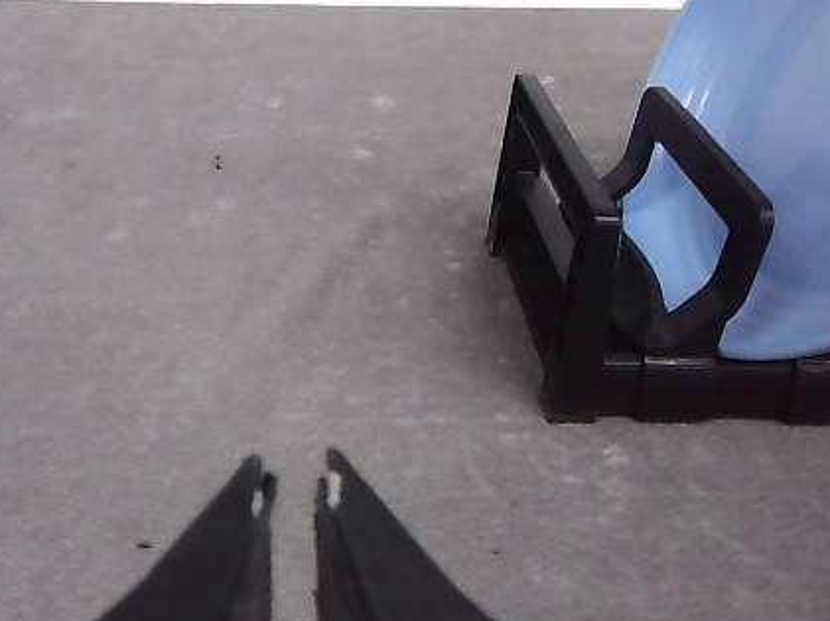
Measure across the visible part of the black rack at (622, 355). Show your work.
Physical size: about 10.6 cm
Edge pixels: (693, 418), (695, 120)
Size in pixels = sqrt((695 - 693)^2 + (418 - 120)^2) = 298 px
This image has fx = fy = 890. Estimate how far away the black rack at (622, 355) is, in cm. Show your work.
Distance from the camera = focal length * physical size / size in pixels = 890 * 10.6 / 298 = 31.7 cm
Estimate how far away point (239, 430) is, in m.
0.299
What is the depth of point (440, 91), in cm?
56.4
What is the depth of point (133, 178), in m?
0.455
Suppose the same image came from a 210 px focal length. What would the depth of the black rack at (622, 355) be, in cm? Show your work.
Distance from the camera = focal length * physical size / size in pixels = 210 * 10.6 / 298 = 7.5 cm
